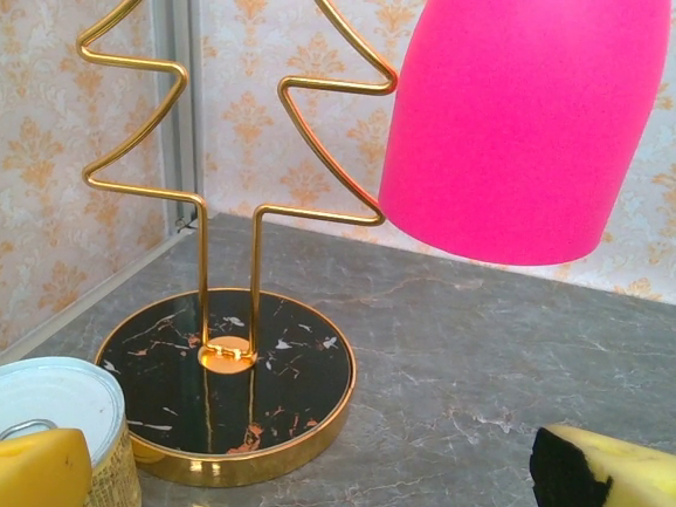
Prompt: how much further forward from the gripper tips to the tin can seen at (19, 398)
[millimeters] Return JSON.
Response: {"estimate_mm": 74}

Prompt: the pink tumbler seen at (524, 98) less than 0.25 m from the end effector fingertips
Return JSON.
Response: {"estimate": true}

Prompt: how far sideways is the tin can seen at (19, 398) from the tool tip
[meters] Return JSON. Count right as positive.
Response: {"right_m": -0.114}

